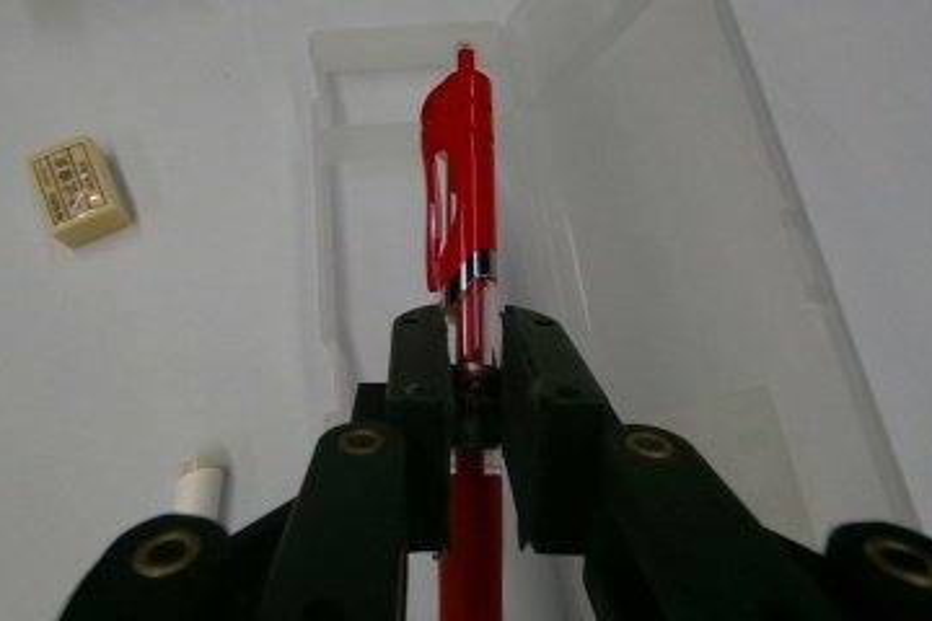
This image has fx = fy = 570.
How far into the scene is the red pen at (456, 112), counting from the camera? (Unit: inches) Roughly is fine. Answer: 4 in
